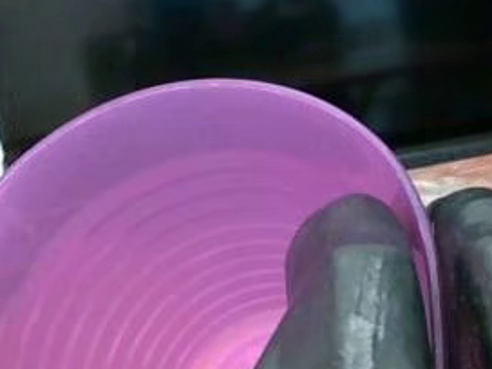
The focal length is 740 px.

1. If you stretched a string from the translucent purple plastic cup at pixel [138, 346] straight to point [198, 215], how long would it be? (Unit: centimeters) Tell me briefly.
Best guess: 2.8cm.
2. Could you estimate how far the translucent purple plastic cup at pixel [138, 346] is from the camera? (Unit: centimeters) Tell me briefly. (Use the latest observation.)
Estimated at 13.4cm.
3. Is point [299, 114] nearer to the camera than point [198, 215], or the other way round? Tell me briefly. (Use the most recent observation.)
Looks like point [299, 114].
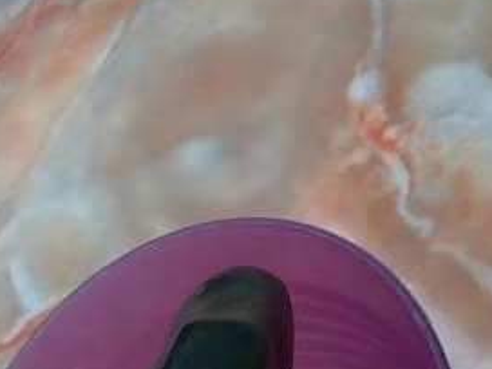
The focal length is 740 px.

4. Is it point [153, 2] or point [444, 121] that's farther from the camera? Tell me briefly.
That's point [153, 2].
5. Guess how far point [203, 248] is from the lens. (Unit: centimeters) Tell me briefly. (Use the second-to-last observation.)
It's 13.3cm away.
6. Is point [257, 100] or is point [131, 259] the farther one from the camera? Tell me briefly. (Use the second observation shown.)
Farther: point [257, 100]
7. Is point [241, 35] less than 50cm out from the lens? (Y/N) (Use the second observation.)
Y.
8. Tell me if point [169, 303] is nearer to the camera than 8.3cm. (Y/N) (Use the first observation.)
N.
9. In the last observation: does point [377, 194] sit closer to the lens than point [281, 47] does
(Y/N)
Y.
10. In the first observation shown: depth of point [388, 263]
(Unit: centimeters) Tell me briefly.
Its depth is about 7.1cm.
